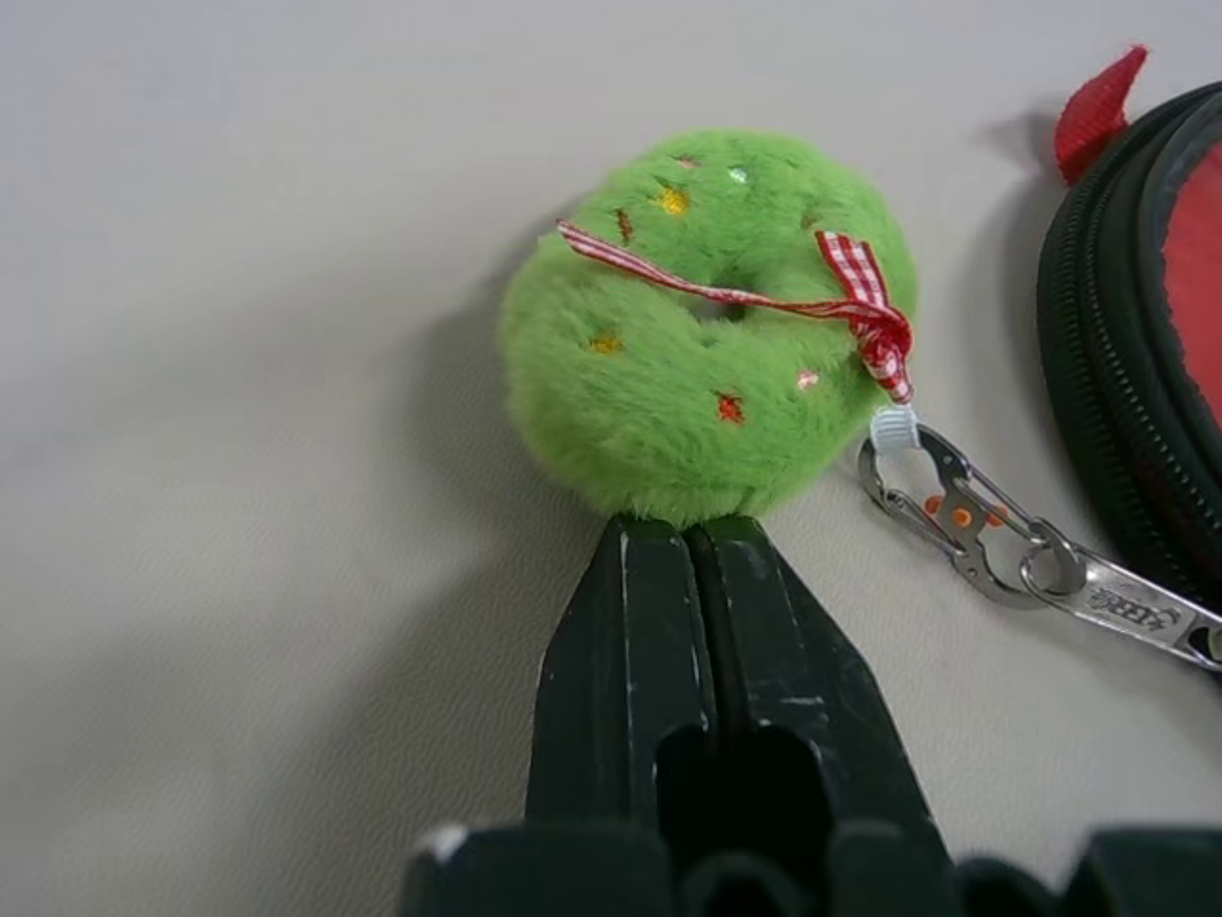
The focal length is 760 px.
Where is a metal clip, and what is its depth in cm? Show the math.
Location: (1096, 591)
Edges: (1010, 607), (1059, 531)
Size in the image = sqrt((1059 - 1010)**2 + (607 - 531)**2) = 90 px
Physical size ~ 1.3 cm
Depth = focal length * physical size / size in the image = 760 * 1.3 / 90 = 11.0 cm
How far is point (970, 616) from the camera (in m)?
0.113
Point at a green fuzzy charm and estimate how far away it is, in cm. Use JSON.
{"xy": [680, 419], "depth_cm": 9.1}
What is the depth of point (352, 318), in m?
0.119
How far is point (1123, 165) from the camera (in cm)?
14.5
